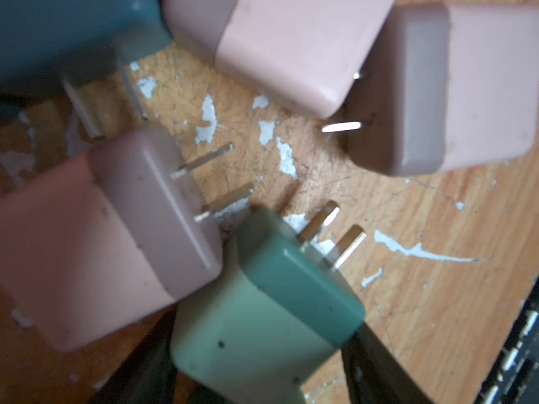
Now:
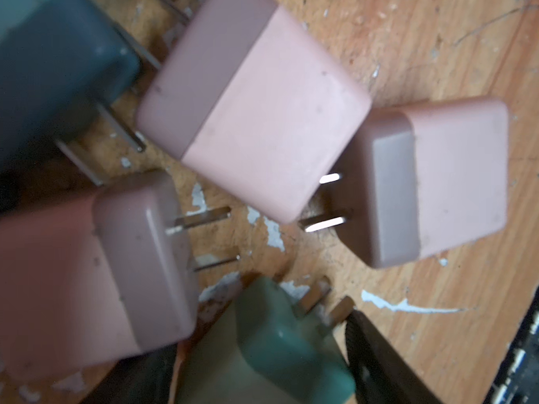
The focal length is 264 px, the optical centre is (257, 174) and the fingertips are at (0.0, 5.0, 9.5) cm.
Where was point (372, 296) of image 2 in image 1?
[386, 237]
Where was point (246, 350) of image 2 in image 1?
[249, 268]
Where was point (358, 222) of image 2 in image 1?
[380, 127]
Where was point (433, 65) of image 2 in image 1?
out of view
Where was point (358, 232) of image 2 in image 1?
[379, 142]
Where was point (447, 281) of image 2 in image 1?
[463, 228]
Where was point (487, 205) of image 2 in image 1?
[516, 120]
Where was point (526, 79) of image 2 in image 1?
out of view
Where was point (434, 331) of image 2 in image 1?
[447, 282]
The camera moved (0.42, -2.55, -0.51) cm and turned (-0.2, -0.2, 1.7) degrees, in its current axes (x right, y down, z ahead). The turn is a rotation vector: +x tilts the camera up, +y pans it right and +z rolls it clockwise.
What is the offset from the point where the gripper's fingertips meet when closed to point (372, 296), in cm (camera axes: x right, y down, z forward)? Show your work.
In image 1: (386, 237)
Lens distortion: small
Without the rotation = (386, 237) rotated by (0.2, 0.2, -1.7) degrees = (389, 232)
Disparity in y = 232 − 296 = -64 px
Pixels from centre = 232 − 174 = 58 px
Depth = (focal length × move down − pixels from centre × move ahead) ÷ disparity = (264 × (-2.55) − 58 × (-0.51)) ÷ (-64) = (-673.2 − (-29.58)) ÷ (-64) = -643.62 ÷ (-64) = 10.1 cm
Right of the camera ≈ 4.4 cm
Down from the camera ≈ 4.4 cm
Offset = (right, down, depth) − fingertips = (4.4, 4.4, 10.1) − (0.0, 5.0, 9.5) = (4.4, -0.6, 0.6) cm
Is that point where the fingertips would close? maybe
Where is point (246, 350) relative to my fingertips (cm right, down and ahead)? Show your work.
In image 1: (249, 268)
Lens distortion: small
Without the rotation = (249, 268) rotated by (0.2, 0.2, -1.7) degrees = (253, 267)
Disparity in y = 267 − 350 = -83 px
Pixels from centre = 267 − 174 = 93 px
Depth = (focal length × move down − pixels from centre × move ahead) ÷ disparity = (264 × (-2.55) − 93 × (-0.51)) ÷ (-83) = (-673.2 − (-47.43)) ÷ (-83) = -625.77 ÷ (-83) = 7.5 cm
Right of the camera ≈ -0.3 cm
Down from the camera ≈ 4.7 cm
Offset = (right, down, depth) − fingertips = (-0.3, 4.7, 7.5) − (0.0, 5.0, 9.5) = (-0.3, -0.3, -2.0) cm
Is that point where the fingertips would close? maybe
